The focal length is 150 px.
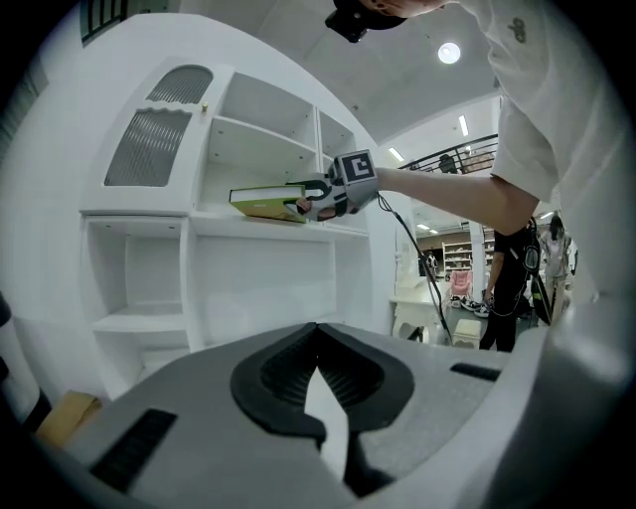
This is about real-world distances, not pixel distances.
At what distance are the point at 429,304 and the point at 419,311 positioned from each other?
0.110m

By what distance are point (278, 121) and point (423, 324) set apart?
67.71 inches

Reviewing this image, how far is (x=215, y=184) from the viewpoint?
20.02 inches

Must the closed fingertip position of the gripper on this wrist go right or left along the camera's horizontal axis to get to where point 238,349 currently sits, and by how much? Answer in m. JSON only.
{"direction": "left", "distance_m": 0.051}

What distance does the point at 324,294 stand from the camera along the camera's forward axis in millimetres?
818

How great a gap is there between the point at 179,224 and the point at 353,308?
0.808 meters

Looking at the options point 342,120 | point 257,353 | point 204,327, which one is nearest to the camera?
point 257,353

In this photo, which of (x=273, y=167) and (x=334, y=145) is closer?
(x=273, y=167)

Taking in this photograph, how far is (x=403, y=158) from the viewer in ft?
13.278

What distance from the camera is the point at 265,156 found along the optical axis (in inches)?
20.92

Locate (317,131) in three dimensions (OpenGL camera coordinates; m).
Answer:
(-0.004, 0.528, -0.555)

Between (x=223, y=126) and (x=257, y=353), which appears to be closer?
(x=257, y=353)

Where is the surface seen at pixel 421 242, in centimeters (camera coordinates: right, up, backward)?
(448.3, 41.9, -573.6)

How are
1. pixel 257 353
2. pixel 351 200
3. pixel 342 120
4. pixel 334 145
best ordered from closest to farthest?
pixel 257 353
pixel 351 200
pixel 334 145
pixel 342 120

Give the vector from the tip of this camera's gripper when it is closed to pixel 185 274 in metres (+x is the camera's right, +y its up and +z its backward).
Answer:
(-0.313, 0.000, -0.165)

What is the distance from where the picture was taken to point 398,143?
3518 mm

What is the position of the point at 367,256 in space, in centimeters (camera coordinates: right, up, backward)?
(23.7, -2.6, -70.7)

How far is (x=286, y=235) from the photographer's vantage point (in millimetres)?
599

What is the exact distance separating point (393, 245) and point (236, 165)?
1406 mm

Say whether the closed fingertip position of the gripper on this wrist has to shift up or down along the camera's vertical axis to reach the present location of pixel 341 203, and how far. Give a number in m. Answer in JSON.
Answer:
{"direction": "up", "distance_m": 0.133}

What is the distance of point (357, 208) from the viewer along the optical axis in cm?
25.7

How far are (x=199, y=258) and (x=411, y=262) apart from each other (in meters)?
1.929

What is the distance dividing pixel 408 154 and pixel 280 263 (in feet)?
17.737

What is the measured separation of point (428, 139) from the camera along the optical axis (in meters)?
3.116

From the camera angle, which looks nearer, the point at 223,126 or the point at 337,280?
the point at 223,126

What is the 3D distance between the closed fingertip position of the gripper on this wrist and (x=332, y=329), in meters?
0.014

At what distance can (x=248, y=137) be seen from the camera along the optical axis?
1.368 ft
